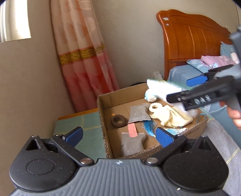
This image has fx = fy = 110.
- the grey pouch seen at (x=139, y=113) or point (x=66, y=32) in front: The grey pouch seen at (x=139, y=113)
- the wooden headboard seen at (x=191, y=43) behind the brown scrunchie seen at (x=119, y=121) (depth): 0.59m
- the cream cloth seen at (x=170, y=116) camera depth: 0.30m
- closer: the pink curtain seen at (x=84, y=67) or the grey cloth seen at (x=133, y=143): The grey cloth
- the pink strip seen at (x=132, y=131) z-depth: 0.29m
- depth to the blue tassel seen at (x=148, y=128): 0.30m
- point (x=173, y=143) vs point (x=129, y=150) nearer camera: Point (x=173, y=143)
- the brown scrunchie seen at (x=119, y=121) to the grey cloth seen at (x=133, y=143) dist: 0.10m
